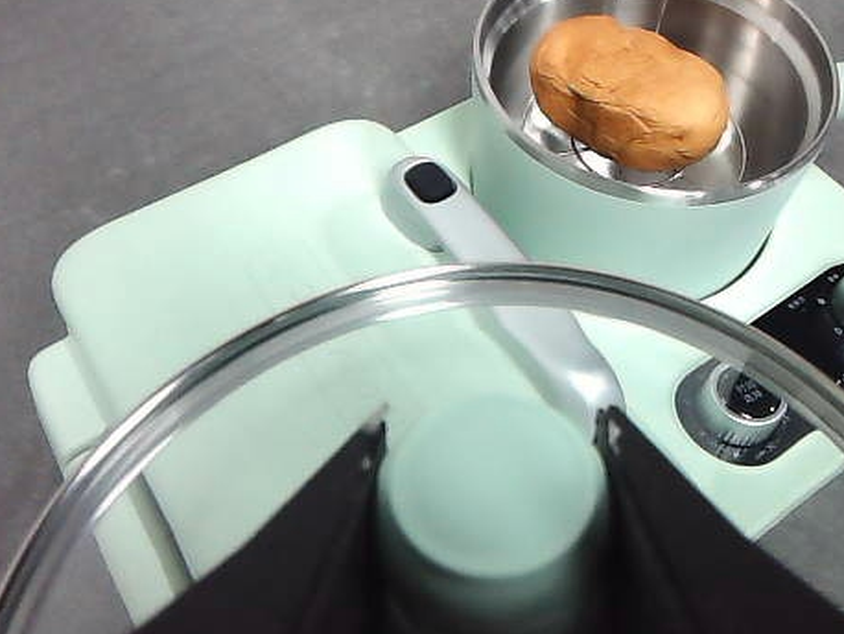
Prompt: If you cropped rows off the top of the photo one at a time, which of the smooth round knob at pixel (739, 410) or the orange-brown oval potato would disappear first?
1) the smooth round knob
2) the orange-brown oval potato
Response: 2) the orange-brown oval potato

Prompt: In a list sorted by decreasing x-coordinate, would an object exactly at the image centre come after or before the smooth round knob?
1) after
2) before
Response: 1) after

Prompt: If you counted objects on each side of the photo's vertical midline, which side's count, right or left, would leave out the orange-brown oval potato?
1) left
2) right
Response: 1) left

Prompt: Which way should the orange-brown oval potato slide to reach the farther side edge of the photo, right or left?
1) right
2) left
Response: 2) left

